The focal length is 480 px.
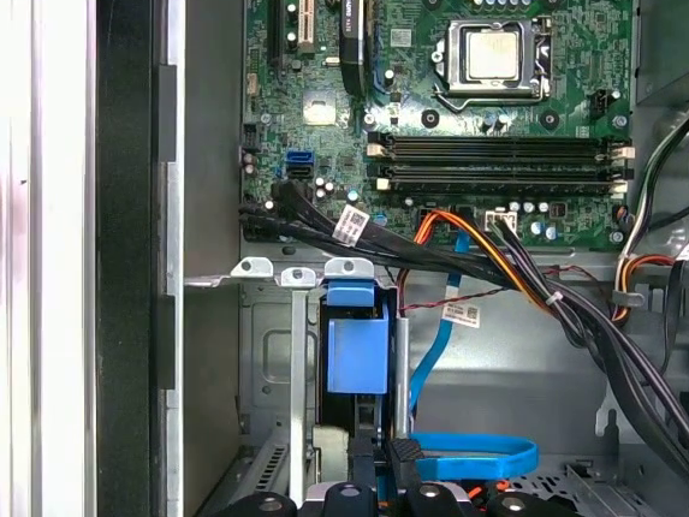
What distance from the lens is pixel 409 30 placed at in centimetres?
30.9

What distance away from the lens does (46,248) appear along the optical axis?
0.34 meters

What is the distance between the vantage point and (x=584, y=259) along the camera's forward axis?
1.006 ft

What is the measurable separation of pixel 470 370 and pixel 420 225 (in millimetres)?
107

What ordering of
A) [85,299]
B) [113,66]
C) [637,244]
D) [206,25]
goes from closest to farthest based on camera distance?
1. [113,66]
2. [206,25]
3. [637,244]
4. [85,299]

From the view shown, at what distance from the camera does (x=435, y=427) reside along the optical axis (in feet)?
1.06

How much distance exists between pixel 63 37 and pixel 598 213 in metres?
0.38

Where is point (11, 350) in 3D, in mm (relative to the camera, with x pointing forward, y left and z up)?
(341, 240, -66)

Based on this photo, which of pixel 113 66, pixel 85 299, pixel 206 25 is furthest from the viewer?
pixel 85 299

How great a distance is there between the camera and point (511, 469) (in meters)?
0.16

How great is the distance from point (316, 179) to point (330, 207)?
0.76 inches

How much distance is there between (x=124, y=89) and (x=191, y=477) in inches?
6.61

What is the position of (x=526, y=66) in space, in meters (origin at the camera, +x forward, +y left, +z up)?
(0.299, -0.114, 0.120)

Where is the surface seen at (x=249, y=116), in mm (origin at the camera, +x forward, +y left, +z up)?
(313, 61, 92)

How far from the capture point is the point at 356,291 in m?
0.16

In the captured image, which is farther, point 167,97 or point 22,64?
point 22,64

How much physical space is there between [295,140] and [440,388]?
0.19m

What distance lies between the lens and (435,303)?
301 mm

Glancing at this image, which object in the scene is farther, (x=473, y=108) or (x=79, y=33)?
(x=79, y=33)

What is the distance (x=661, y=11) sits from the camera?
0.939 ft

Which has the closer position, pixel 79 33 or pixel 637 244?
pixel 637 244

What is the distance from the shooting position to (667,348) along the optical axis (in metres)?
0.23

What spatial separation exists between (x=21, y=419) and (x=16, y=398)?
15 mm
